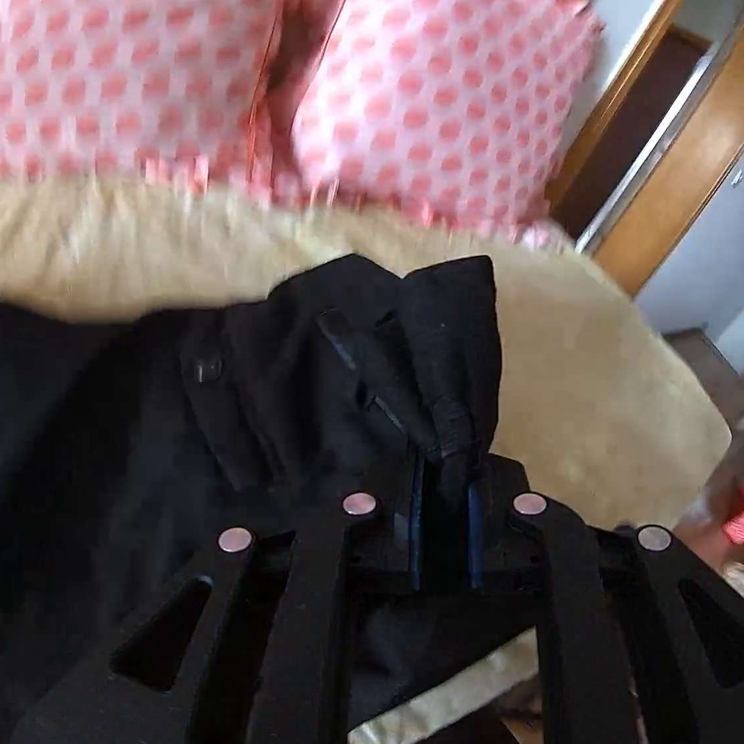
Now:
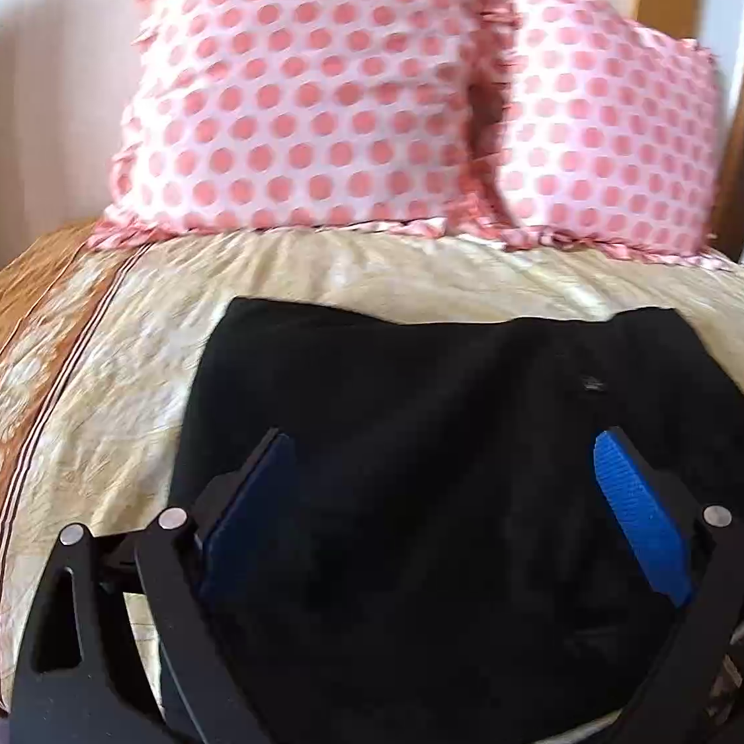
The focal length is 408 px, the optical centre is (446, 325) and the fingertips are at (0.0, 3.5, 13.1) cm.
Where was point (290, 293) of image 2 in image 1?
[22, 267]
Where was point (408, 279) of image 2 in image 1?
[144, 248]
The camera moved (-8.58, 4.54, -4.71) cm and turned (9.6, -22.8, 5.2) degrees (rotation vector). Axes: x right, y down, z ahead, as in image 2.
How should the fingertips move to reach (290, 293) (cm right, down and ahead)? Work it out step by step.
Same point in image 1: (22, 267)
Lens distortion: too large to triangulate
Depth by eye ≈ 31.9 cm
Right of the camera ≈ -12.9 cm
Down from the camera ≈ -2.7 cm
Offset = (right, down, depth) − fingertips = (-12.9, -2.7, 31.9) − (0.0, 3.5, 13.1) = (-12.9, -6.2, 18.8) cm
Would closing now pinch that exact spot? no
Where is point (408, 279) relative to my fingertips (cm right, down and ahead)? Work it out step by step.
Same point in image 1: (144, 248)
Lens distortion: too large to triangulate
Depth by eye ≈ 36.7 cm
Right of the camera = (x − centre x) × depth ÷ focal length = (408 − 446) × 36.7 ÷ 408 = -3.4 cm
Down from the camera = (y − centre y) × depth ÷ focal length = (279 − 325) × 36.7 ÷ 408 = -4.1 cm
Offset = (right, down, depth) − fingertips = (-3.4, -4.1, 36.7) − (0.0, 3.5, 13.1) = (-3.4, -7.6, 23.6) cm
Would closing now pinch that exact spot? no
